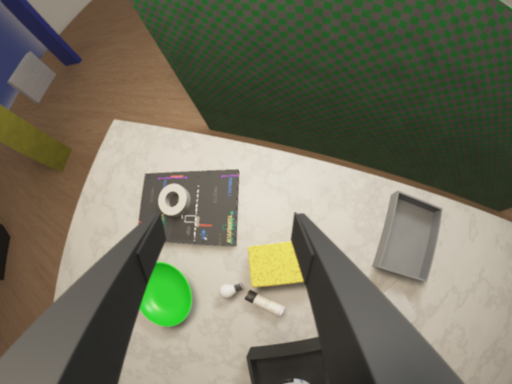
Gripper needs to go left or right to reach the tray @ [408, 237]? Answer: To bring the tool in line with the tray @ [408, 237], nudge it right.
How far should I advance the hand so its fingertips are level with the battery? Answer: The along-axis distance from the fingertips to the battery works out to 145 mm.
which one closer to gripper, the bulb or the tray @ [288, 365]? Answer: For the bulb versus the tray @ [288, 365], the item nearer the tool tip is the bulb.
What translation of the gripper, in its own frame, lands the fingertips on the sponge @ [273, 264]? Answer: Relative to the jaws and in their own frame, the sponge @ [273, 264] is 61 mm right, 192 mm down and 172 mm forward.
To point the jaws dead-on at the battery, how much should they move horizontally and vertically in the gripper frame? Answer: To center the battery on the tool axis, the gripper moves 49 mm right and 258 mm down.
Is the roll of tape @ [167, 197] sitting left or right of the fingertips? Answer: To bring the tool in line with the roll of tape, nudge it left.
